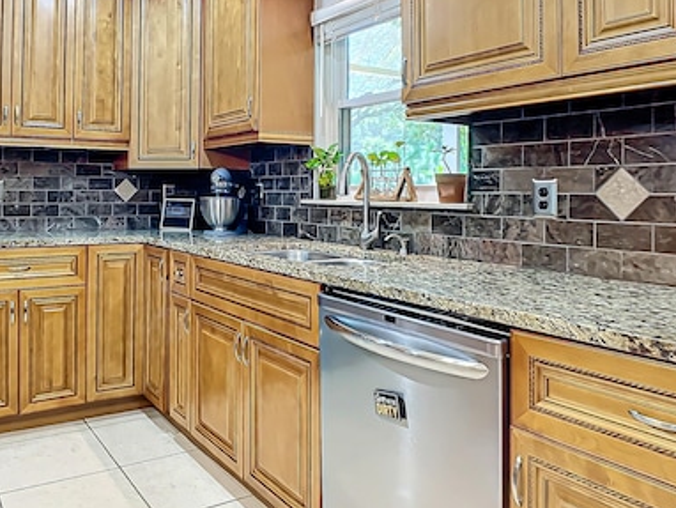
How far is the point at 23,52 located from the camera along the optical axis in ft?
9.09

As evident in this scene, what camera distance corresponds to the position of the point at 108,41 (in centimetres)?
302

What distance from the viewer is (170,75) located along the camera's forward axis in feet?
10.1

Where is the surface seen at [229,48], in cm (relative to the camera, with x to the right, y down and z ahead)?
(-54, -101, 283)

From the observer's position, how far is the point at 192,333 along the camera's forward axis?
2.52m

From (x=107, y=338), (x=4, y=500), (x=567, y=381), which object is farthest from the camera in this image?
(x=107, y=338)

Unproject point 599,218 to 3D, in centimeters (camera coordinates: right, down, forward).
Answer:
(71, -10, 175)

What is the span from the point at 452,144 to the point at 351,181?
24.3 inches

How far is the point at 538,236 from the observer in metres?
1.90

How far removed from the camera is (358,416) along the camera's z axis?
5.43 feet

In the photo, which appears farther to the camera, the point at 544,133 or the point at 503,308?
the point at 544,133

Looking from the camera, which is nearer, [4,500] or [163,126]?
[4,500]

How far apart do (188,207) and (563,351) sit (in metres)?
2.44

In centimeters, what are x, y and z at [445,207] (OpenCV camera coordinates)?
(37, -17, 218)

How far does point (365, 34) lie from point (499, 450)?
1946mm

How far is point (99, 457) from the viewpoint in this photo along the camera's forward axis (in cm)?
249

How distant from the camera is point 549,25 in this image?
1508 millimetres

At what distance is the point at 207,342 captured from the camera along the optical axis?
7.86ft

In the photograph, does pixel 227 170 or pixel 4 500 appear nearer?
pixel 4 500

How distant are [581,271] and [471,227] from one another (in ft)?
1.33

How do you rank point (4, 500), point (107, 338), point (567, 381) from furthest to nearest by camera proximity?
point (107, 338) → point (4, 500) → point (567, 381)

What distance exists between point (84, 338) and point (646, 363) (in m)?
2.45

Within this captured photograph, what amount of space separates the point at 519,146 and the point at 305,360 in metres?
0.94
